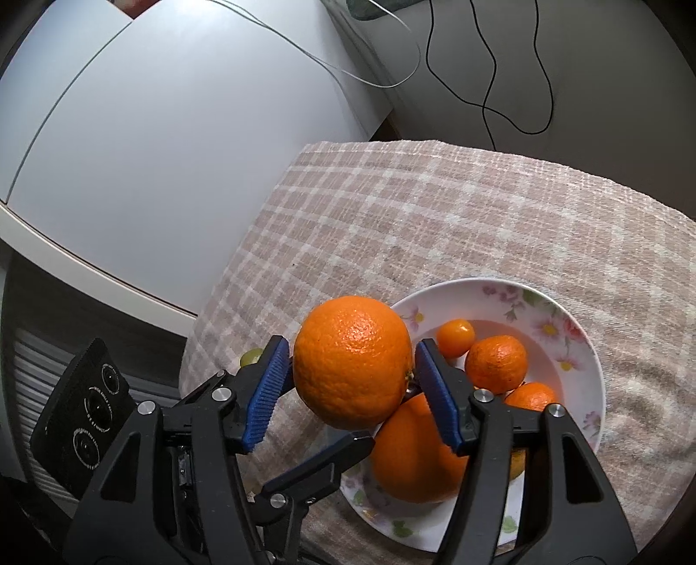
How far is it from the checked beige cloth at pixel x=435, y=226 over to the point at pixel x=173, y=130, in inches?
about 14.5 inches
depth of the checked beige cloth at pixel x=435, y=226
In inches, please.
about 8.9 inches
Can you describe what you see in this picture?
A black gripper with blue pads holds an orange fruit above a flowered white plate of other fruit, on a checked beige cloth with pale panels and cables beyond it.
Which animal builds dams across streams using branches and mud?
The beaver
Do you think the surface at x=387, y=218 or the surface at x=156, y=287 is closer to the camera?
the surface at x=387, y=218
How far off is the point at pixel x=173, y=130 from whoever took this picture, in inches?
about 11.0 inches
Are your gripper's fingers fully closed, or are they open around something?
They are partly open, with an orange fruit held between them.
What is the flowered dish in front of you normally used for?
Holding or serving food
